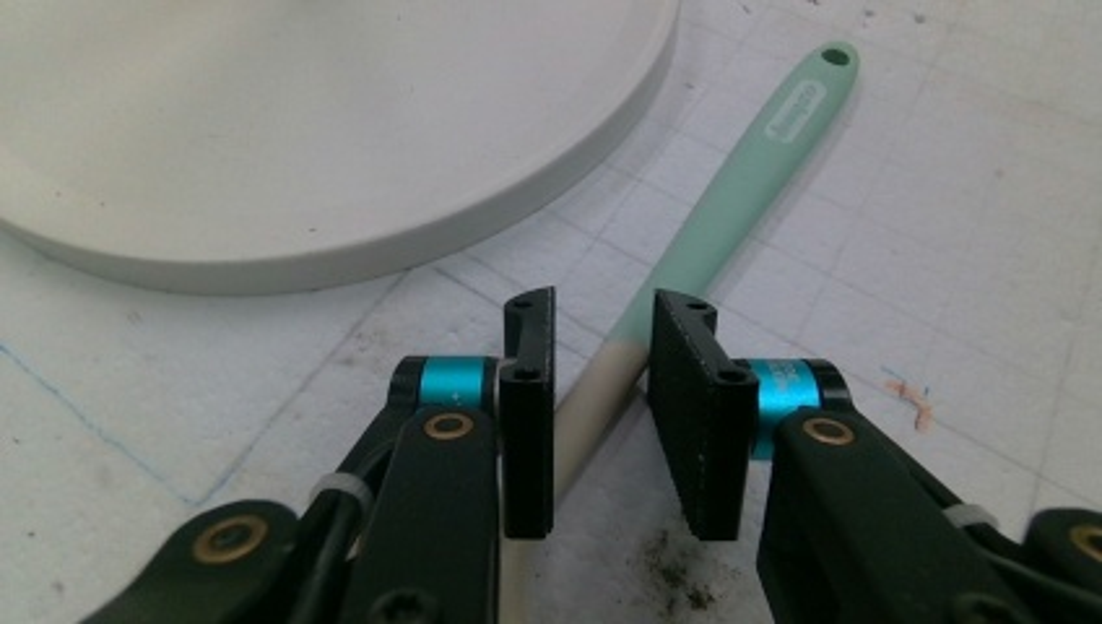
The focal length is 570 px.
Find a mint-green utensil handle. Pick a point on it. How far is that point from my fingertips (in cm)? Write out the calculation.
Where the fingertips would meet: at (599, 349), depth ~ 11.4 cm
Mint-green utensil handle: at (786, 131), depth ~ 13.6 cm
Ahead = object depth - fingertip depth = 13.6 - 11.4 = 2.2 cm
Right of the fingertips ~ 4.7 cm
Down from the fingertips ~ -5.1 cm
Total distance = sqrt(ahead**2 + right**2 + down**2) = sqrt(2.2**2 + 4.7**2 + (-5.1)**2) = 7.3 cm
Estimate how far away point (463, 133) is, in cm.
12.9
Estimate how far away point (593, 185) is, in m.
0.134
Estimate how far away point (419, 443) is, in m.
0.064
